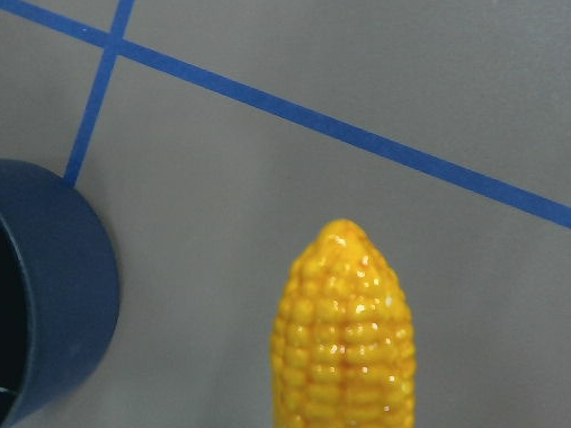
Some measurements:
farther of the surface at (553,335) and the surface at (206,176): the surface at (206,176)
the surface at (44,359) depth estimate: 259 millimeters
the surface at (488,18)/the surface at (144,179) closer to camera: the surface at (488,18)
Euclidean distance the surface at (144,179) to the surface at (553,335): 249 millimeters
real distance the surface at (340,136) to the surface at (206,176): 84 millimeters
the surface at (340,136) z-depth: 292 millimeters
